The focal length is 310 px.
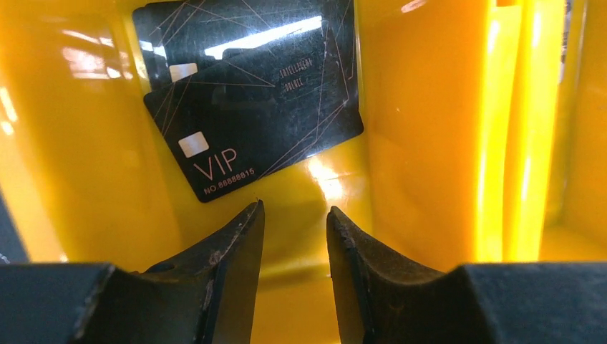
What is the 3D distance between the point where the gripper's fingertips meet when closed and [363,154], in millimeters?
47

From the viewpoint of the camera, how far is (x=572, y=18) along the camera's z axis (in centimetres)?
15.9

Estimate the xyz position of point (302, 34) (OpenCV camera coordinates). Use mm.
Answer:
(2, -62, 136)

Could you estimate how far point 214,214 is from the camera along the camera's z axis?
153 mm

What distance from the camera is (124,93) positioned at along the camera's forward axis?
127 millimetres

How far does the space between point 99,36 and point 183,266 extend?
0.100 meters

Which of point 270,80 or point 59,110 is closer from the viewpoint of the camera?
point 59,110

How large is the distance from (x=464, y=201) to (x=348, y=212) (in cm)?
6.9

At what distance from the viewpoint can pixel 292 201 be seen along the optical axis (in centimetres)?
15.7

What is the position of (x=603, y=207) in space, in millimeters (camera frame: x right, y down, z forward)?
(174, 18, 174)

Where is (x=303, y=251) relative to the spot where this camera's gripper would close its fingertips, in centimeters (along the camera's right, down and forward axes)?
(0.5, 2.3, 1.6)

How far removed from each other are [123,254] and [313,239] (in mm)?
89

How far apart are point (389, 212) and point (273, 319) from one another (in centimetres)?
8.0

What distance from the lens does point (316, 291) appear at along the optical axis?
0.541ft

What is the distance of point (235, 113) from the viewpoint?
14.1cm

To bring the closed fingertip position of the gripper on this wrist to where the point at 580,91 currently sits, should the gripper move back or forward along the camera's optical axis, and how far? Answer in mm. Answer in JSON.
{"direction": "forward", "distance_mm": 23}

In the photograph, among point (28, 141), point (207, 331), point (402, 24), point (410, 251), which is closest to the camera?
point (207, 331)

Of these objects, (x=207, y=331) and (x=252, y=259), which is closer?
(x=207, y=331)

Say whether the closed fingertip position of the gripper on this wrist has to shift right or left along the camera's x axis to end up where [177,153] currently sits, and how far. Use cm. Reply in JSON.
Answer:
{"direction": "left", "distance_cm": 5.3}

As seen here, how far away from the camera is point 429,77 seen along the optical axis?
11.0 cm

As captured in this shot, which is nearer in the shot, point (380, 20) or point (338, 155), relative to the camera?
point (380, 20)

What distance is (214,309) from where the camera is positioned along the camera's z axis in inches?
2.62

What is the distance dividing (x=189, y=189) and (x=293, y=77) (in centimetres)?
7.2

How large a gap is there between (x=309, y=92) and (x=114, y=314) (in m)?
0.123

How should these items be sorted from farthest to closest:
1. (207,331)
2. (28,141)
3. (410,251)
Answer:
(410,251), (28,141), (207,331)

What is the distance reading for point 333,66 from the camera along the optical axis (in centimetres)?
14.2

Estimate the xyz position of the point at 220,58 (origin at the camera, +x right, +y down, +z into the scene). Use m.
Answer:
(-0.034, -0.051, 0.134)
